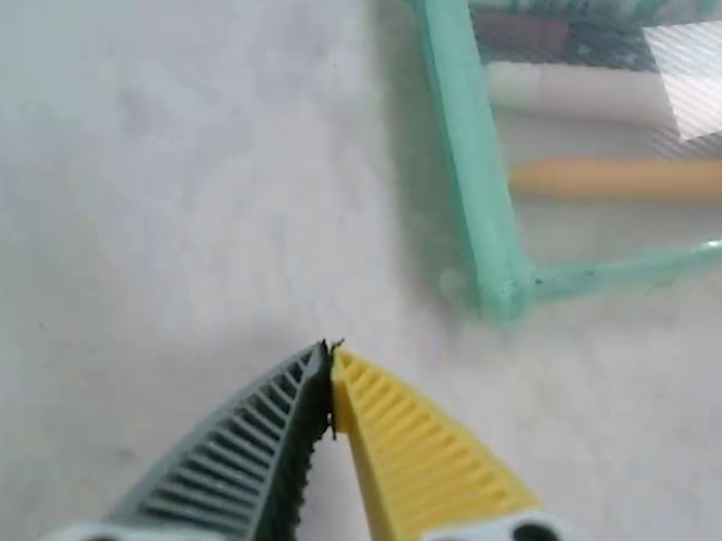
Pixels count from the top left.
* **sensor-to-point at (391,233) distance (centimetres):** 17.5
* **distance between the point at (51,22) and the point at (218,194) (centimetres):** 8.7
* **closer one (the point at (51,22), the point at (66,510)):** point at (66,510)
* **estimated 3D distance, the point at (66,510) to the point at (144,319) (centimetres):** 6.0
* **farther from viewpoint the point at (144,319) vs the point at (392,454):** point at (144,319)
* **the point at (37,309) depth (centimetres):** 17.3
* **straight-line distance the point at (37,309) to the point at (392,454) (centimetres):** 13.3
